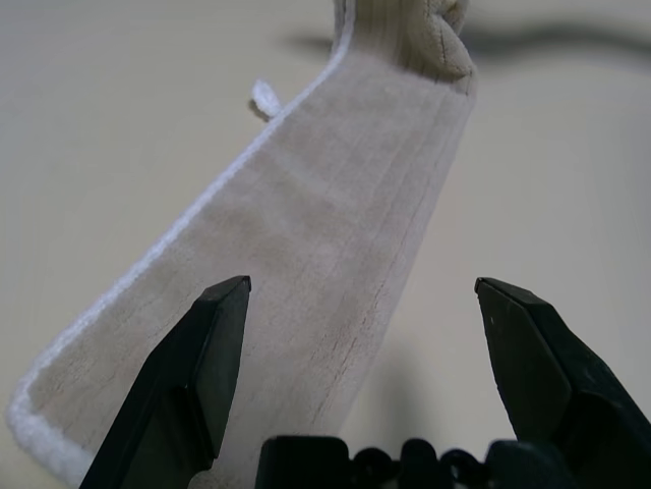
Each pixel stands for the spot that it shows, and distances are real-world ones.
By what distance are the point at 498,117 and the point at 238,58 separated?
0.677 feet

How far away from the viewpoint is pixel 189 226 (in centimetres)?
21.1

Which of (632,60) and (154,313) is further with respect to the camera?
(632,60)

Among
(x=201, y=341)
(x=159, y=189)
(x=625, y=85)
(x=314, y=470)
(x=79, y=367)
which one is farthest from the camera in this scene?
(x=625, y=85)

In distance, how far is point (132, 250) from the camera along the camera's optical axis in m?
0.203

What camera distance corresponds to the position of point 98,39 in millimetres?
335

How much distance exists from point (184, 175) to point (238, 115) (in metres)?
0.065

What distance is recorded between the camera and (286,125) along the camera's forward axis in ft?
0.851

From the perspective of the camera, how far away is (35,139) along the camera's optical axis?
0.255 meters

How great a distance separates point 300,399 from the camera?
0.527 feet

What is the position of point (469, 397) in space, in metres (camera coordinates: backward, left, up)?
(-0.167, -0.060, -0.063)

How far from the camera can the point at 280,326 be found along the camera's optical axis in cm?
17.8

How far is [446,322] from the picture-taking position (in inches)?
7.39

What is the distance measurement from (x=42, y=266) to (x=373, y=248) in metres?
0.166

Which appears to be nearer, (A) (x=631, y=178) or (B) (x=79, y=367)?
(B) (x=79, y=367)

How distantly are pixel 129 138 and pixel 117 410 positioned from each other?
17.5 centimetres

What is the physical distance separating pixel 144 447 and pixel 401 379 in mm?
124

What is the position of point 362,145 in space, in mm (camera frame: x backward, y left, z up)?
(-252, -23, 65)

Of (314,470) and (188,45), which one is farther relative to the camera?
(188,45)

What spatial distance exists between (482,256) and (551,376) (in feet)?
0.462

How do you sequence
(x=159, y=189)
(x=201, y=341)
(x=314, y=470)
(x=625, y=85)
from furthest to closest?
(x=625, y=85) → (x=159, y=189) → (x=201, y=341) → (x=314, y=470)

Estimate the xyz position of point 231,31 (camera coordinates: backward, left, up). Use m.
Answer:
(-0.349, 0.082, 0.190)

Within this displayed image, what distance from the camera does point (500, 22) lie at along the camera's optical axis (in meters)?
0.379
